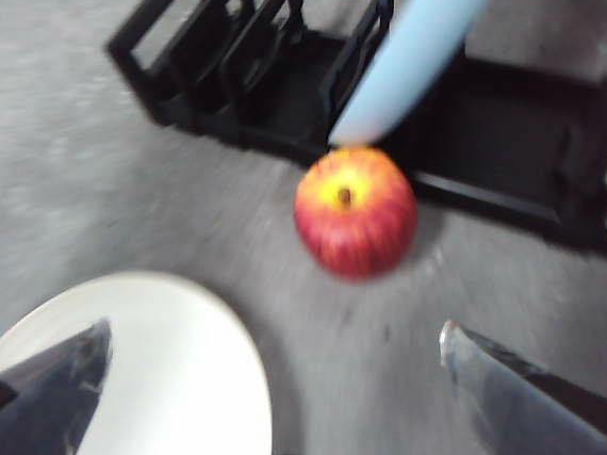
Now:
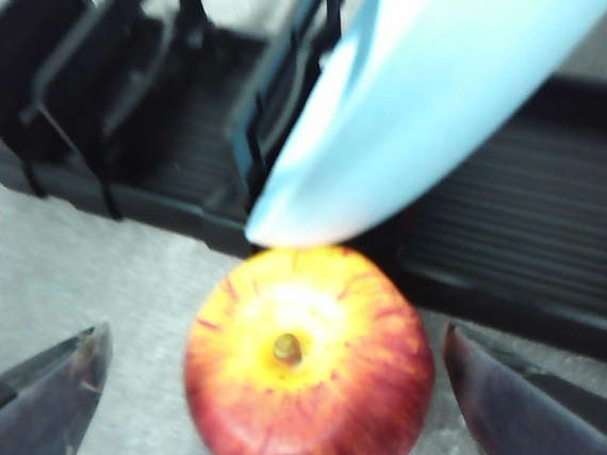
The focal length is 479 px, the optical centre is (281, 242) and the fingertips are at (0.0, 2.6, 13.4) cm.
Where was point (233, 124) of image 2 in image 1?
[324, 89]
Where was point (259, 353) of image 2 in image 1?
[331, 197]
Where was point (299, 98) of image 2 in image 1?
[359, 74]
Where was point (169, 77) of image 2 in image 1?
[278, 62]
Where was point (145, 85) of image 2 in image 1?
[265, 67]
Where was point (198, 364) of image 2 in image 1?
[302, 201]
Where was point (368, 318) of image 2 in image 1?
[384, 181]
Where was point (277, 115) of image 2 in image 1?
[346, 85]
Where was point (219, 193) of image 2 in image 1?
[308, 132]
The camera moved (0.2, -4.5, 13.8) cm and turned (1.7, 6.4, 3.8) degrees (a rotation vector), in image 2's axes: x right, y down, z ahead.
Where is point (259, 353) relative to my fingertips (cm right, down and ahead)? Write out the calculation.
Same point in image 1: (331, 197)
Lens distortion: small
Corrected for the turn = (331, 197) rotated by (-1.7, -6.4, -3.8) degrees = (275, 210)
Parallax in y = 210 - 353 = -143 px
Pixels from centre = 210 - 242 = -32 px
Depth = (focal length × move down - pixels from centre × move ahead) / parallax = (479 × (-4.5) - (-32) × 13.8) / (-143) = (-2155.5 - (-441.6)) / (-143) = -1713.9 / (-143) = 12.0 cm
Right of the camera = (x - centre x) × depth / focal length = (259 - 281) × 12.0 / 479 = -0.6 cm
Down from the camera = (y - centre y) × depth / focal length = (353 - 242) × 12.0 / 479 = 2.8 cm
From the fingertips = (right, down, depth) - fingertips = (-0.6, 2.8, 12.0) - (0.0, 2.6, 13.4) = (-0.6, 0.2, -1.4) cm
If I closed now, would that point be between the fingertips? yes
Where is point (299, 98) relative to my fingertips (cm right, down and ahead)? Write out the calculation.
Same point in image 1: (359, 74)
Lens distortion: small
Corrected for the turn = (359, 74) rotated by (-1.7, -6.4, -3.8) degrees = (294, 89)
Parallax in y = 89 - 98 = -9 px, too small to triangulate
Depth by eye ≈ 17.4 cm
Right of the camera = (x - centre x) × depth / focal length = (299 - 281) × 17.4 / 479 = 0.7 cm
Down from the camera = (y - centre y) × depth / focal length = (98 - 242) × 17.4 / 479 = -5.2 cm
From the fingertips = (right, down, depth) - fingertips = (0.7, -5.2, 17.4) - (0.0, 2.6, 13.4) = (0.7, -7.8, 4.0) cm
If I closed now, would that point be between the fingertips? no
